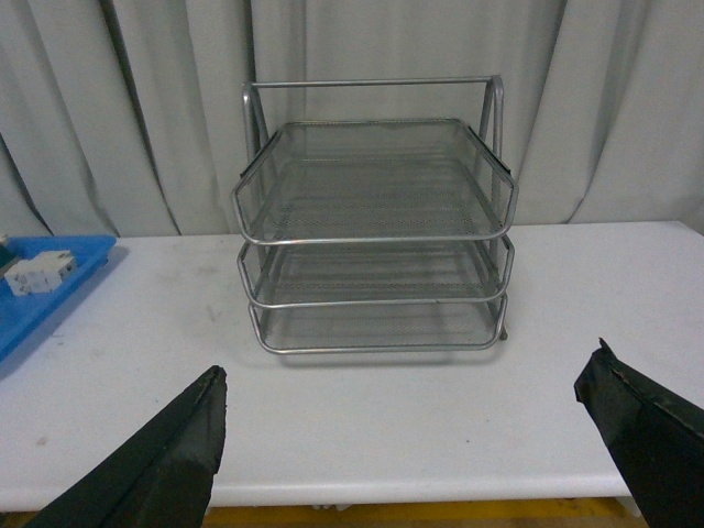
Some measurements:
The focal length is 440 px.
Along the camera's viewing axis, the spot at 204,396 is 8.7 cm out.
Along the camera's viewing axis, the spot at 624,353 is 48.1 cm out.
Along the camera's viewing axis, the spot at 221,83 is 59.5 cm out.
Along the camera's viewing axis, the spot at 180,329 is 52.9 cm out.
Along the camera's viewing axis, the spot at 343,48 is 57.9 cm out.
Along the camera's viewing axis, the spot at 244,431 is 40.1 cm out.
